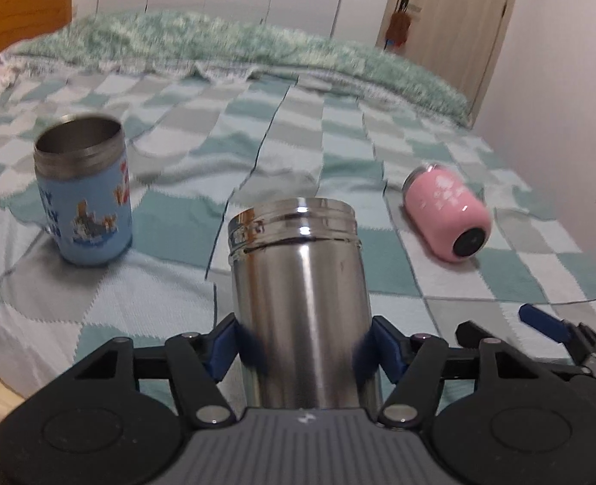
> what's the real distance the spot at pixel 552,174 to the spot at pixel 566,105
roughly 0.423m
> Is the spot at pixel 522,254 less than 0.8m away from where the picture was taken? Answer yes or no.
yes
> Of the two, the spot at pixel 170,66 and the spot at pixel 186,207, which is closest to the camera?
the spot at pixel 186,207
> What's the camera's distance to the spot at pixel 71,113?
roughly 0.491m
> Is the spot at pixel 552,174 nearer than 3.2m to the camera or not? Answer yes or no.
yes
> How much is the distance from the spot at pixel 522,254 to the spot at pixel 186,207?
roughly 0.446m
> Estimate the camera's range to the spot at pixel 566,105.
roughly 1.186m
